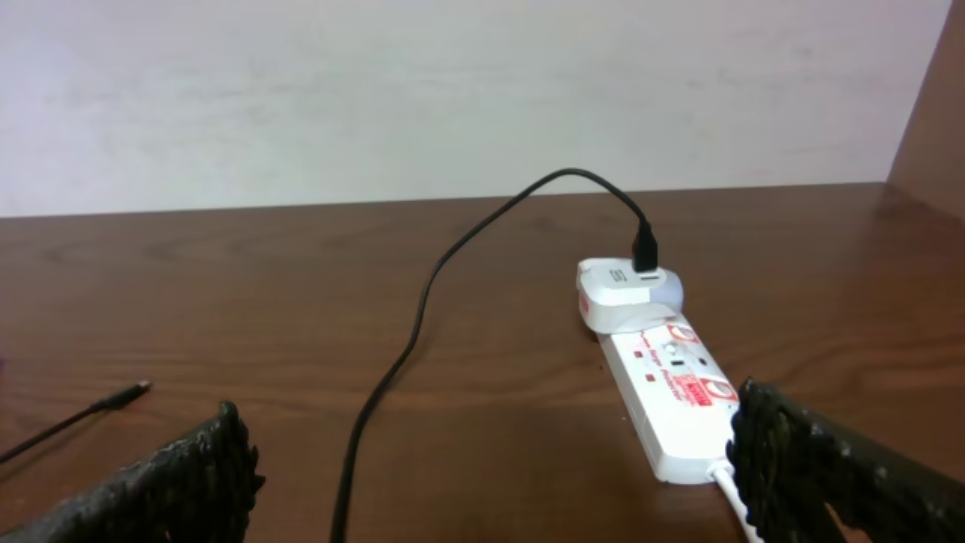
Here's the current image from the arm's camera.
Please estimate how far the strip at x=673, y=391 lies ahead of the gripper tips along its pointing axis. Answer in centimetres. Return JSON. -> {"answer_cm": 16.7}
left/right distance from the fingertips to the strip at x=673, y=391
Answer in centimetres. Return JSON. Positive means right. -> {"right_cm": 11.7}
